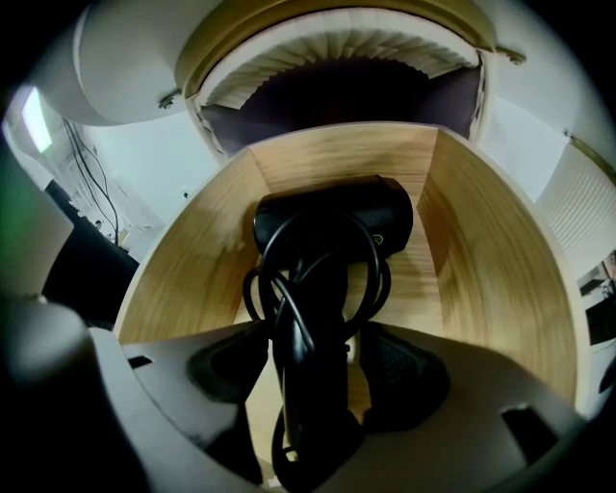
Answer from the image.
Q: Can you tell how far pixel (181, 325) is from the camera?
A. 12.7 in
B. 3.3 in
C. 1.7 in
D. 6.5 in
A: B
